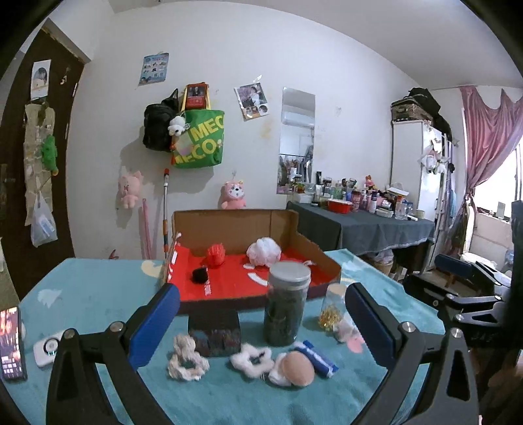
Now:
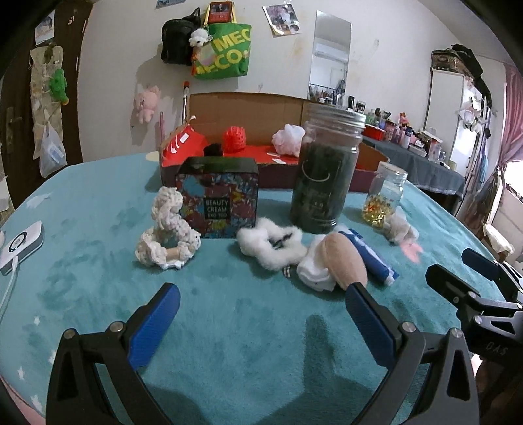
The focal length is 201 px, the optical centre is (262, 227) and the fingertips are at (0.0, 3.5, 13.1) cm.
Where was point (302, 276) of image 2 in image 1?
[271, 380]
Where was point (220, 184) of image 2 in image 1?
[217, 333]
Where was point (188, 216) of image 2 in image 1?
[198, 348]
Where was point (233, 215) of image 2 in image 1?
[226, 346]
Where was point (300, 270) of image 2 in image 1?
[270, 377]
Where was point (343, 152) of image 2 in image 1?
[295, 299]
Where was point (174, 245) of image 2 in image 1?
[192, 367]
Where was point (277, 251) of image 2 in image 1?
[256, 367]
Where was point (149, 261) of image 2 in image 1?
[179, 378]
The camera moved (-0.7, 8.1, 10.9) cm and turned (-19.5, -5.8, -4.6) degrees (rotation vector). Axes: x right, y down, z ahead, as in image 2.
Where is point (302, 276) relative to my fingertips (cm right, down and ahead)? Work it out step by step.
In image 1: (271, 380)
Lens distortion: too large to triangulate
Depth by eye ≈ 14.2 cm
Right of the camera ≈ 2.9 cm
Down from the camera ≈ 3.6 cm
Offset = (right, down, depth) - fingertips = (2.9, 3.6, 14.2) - (0.0, 3.5, 13.1) = (2.9, 0.1, 1.1) cm
Between the fingers? maybe
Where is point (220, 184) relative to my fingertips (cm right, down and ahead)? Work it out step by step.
In image 1: (217, 333)
Lens distortion: too large to triangulate
Depth by eye ≈ 15.3 cm
Right of the camera = (x - centre x) × depth / focal length = (220 - 262) × 15.3 / 201 = -3.2 cm
Down from the camera = (y - centre y) × depth / focal length = (184 - 227) × 15.3 / 201 = -3.3 cm
Offset = (right, down, depth) - fingertips = (-3.2, -3.3, 15.3) - (0.0, 3.5, 13.1) = (-3.2, -6.8, 2.2) cm
Between the fingers? no
